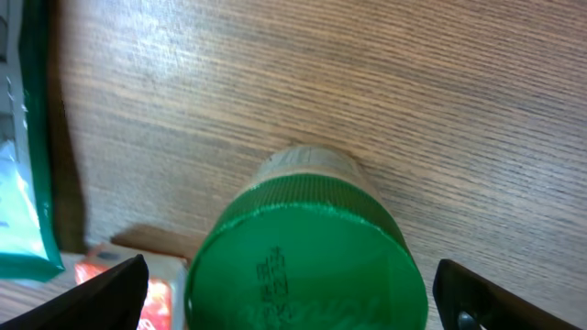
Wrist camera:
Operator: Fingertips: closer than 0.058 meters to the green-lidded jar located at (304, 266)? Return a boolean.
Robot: True
